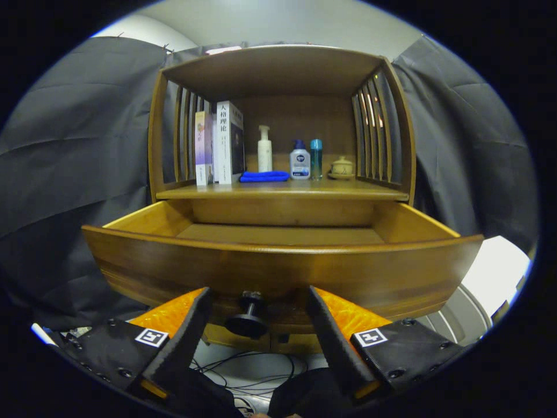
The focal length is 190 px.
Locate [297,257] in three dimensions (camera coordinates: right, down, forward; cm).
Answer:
(1.5, 4.1, 13.8)

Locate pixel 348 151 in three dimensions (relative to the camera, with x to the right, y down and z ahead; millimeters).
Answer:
(251, -234, 619)

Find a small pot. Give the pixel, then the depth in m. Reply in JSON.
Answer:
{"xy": [342, 168], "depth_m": 0.545}

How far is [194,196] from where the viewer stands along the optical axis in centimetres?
34.7

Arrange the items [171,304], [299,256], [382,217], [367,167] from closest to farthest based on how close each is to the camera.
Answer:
[171,304]
[299,256]
[382,217]
[367,167]

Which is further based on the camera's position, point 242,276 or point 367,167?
point 367,167

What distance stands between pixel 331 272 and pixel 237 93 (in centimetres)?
67.9

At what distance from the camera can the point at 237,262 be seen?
0.473ft

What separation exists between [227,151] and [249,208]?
0.595ft

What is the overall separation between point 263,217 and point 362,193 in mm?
241

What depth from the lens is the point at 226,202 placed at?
0.451 m

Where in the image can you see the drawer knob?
(248, 318)

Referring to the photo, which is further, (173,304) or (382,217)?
(382,217)

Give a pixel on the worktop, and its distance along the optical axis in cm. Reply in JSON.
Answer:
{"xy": [288, 189], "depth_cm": 35.7}

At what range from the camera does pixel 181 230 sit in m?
0.417

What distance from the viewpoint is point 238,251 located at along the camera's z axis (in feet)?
0.461

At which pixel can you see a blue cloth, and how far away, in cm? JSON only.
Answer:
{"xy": [264, 176], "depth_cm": 50.6}

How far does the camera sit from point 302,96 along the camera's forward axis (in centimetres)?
57.9

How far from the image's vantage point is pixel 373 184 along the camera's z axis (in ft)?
1.486

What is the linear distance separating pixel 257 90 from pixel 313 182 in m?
0.413

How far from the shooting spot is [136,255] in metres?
0.156
